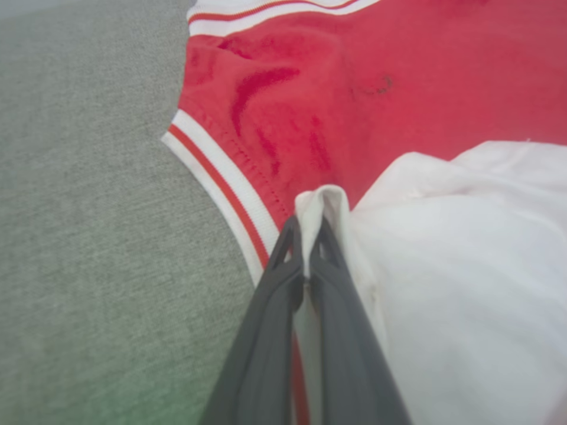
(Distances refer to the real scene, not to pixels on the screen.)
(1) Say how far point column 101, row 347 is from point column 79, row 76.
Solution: ~13.9 cm.
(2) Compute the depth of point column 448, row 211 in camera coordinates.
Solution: ~10.0 cm.
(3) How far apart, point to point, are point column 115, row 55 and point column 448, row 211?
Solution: ~18.8 cm.
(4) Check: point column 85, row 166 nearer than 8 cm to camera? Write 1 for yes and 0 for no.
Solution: 0
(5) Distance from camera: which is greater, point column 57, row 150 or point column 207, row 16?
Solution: Point column 207, row 16.
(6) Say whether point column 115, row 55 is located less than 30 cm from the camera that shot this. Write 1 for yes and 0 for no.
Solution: 1
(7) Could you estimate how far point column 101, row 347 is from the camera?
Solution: ~9.6 cm.
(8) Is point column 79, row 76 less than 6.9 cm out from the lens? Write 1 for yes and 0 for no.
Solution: 0
